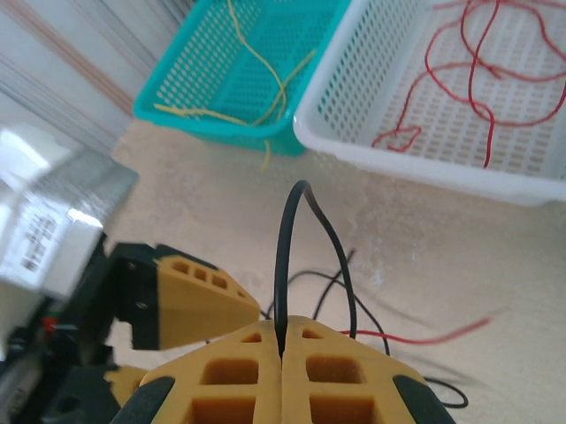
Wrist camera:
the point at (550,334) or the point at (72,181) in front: point at (72,181)
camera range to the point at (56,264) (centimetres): 11.4
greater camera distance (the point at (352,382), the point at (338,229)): point at (338,229)
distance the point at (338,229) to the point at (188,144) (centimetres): 30.1
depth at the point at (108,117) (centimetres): 69.6
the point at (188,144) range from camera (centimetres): 56.6
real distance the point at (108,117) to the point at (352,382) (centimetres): 75.5
